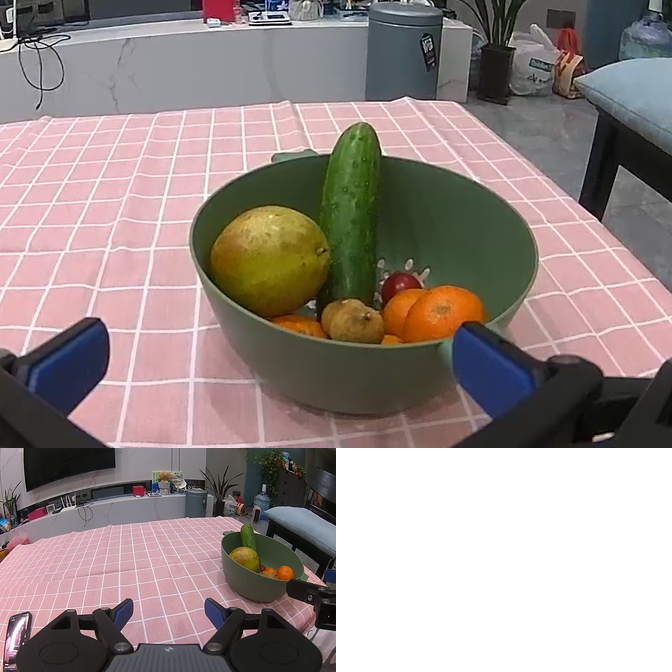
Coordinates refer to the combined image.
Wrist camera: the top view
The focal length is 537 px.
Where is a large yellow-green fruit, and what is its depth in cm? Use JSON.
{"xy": [269, 261], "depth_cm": 27.8}
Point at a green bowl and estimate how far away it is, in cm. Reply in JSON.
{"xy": [469, 217], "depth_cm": 34.4}
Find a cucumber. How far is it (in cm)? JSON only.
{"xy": [351, 210], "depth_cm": 32.6}
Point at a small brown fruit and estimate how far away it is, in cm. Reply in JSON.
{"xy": [353, 322], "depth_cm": 25.4}
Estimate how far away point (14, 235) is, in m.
0.434
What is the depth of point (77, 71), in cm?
172.0
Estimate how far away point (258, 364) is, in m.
0.255
